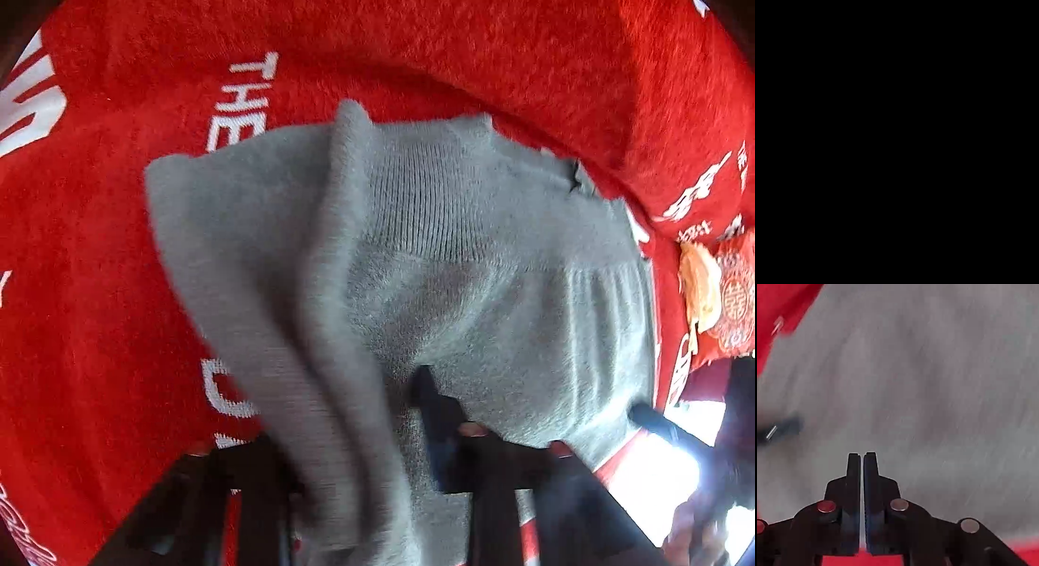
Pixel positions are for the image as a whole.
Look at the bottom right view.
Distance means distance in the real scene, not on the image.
range point (897, 381) to point (1033, 302): 5 inches
distance from camera to the garment at (977, 356): 6 inches
spatial distance point (1020, 432) to point (901, 506): 4 inches
nearer the camera, point (1020, 432) or point (924, 341): point (1020, 432)
point (965, 414) vs point (901, 506) nearer: point (901, 506)
